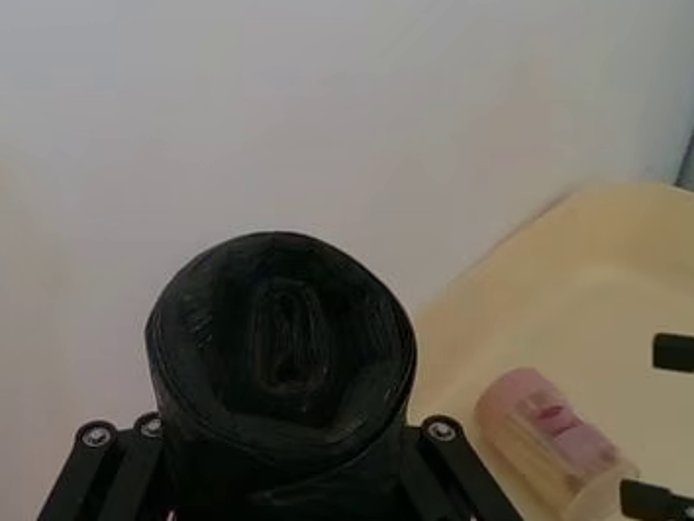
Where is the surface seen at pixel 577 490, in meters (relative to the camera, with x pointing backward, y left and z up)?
(-0.406, -0.116, -0.117)

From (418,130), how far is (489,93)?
0.07 meters

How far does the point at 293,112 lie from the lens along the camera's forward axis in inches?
12.00

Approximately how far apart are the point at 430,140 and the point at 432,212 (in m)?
0.05

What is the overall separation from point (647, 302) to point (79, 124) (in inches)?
20.05

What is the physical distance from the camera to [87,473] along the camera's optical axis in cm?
13.8

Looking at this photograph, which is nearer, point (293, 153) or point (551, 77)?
point (293, 153)

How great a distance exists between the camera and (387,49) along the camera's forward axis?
1.126 ft

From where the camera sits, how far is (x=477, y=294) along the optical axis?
521mm

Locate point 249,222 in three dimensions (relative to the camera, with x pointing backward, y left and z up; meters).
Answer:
(-0.305, 0.039, 0.015)

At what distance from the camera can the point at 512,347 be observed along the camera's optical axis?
57.6 centimetres

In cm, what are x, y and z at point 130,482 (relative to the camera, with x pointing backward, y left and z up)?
(-13.7, 4.0, -4.1)

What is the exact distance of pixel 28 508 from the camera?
0.25 metres

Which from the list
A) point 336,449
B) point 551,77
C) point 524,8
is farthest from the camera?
point 551,77

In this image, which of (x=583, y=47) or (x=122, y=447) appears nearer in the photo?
(x=122, y=447)

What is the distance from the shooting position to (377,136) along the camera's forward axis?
361mm

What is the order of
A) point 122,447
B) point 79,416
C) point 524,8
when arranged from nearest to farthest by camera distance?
point 122,447
point 79,416
point 524,8

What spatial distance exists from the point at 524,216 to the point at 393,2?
0.819 feet

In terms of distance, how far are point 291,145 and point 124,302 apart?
95 millimetres

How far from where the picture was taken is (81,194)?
0.760ft

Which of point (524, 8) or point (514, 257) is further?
point (514, 257)

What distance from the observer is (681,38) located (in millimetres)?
662

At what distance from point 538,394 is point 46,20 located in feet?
1.09
